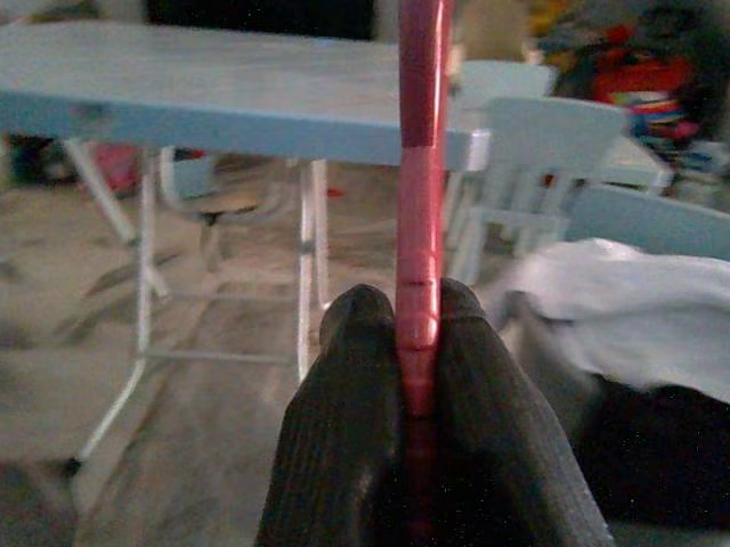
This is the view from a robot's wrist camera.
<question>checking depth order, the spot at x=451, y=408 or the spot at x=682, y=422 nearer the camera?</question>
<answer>The spot at x=451, y=408</answer>
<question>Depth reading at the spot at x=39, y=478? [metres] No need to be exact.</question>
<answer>About 0.86 meters</answer>
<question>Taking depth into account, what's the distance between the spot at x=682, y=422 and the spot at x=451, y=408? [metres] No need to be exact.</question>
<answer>About 0.32 meters</answer>
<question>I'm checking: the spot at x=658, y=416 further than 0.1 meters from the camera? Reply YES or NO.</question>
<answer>YES</answer>
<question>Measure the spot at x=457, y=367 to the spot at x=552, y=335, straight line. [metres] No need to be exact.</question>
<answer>About 0.38 meters</answer>
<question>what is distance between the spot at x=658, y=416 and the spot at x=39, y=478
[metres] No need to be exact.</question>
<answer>About 1.01 meters</answer>
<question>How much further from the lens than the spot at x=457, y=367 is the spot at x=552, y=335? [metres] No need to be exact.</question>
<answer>About 0.34 meters</answer>
